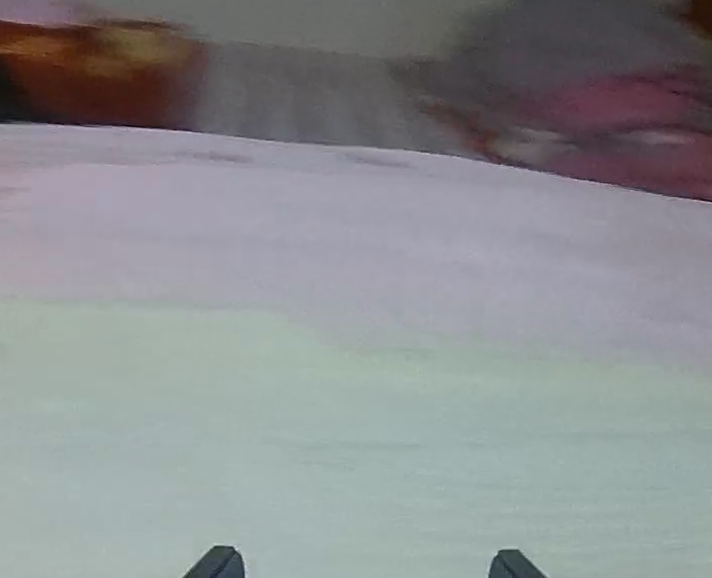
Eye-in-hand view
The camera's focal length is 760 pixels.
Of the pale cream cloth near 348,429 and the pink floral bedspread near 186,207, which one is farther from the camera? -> The pink floral bedspread
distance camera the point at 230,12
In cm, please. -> ~183.2 centimetres
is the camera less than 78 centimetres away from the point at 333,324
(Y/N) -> Y
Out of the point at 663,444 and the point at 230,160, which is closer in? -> The point at 663,444
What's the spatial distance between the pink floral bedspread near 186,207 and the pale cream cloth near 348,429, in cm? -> ~18.3 centimetres
